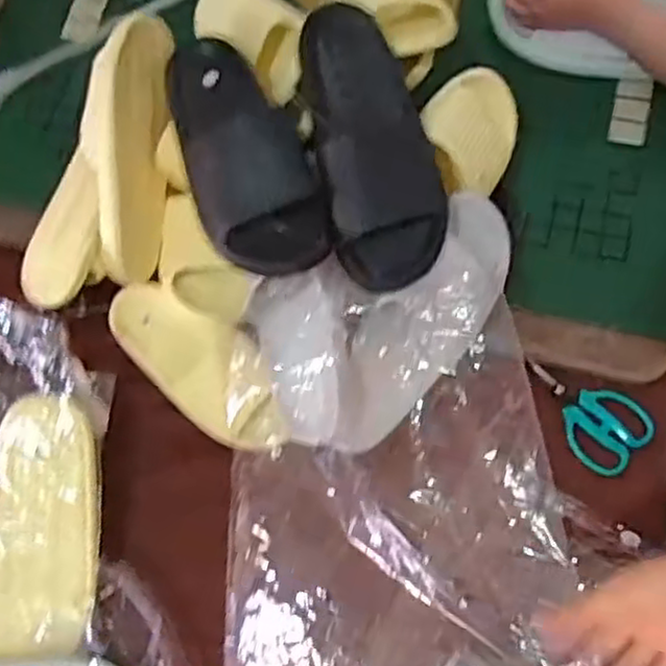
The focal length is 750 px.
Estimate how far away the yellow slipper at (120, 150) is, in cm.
73.6
